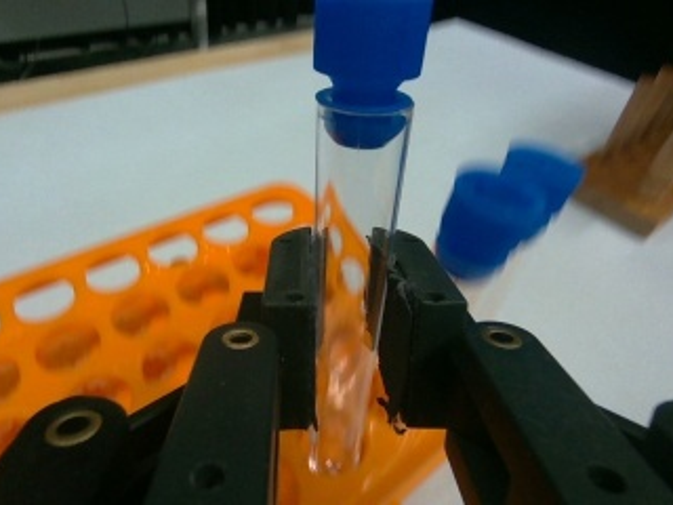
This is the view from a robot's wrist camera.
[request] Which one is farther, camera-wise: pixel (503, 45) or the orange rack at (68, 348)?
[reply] pixel (503, 45)
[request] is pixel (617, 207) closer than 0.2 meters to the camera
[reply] no
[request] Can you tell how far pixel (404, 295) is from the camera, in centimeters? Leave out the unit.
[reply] 7.8
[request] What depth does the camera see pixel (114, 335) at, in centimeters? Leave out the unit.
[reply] 13.4
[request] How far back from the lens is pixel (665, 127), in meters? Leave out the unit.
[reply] 0.374
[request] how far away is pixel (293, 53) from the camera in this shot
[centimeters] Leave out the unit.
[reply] 52.2
